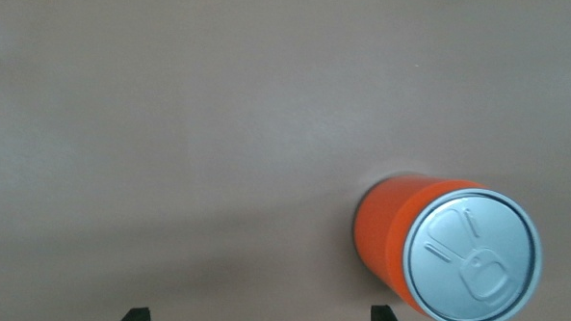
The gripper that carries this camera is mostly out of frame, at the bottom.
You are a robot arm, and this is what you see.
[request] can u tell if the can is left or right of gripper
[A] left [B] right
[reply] [B]
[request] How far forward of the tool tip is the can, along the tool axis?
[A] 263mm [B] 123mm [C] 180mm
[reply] [A]
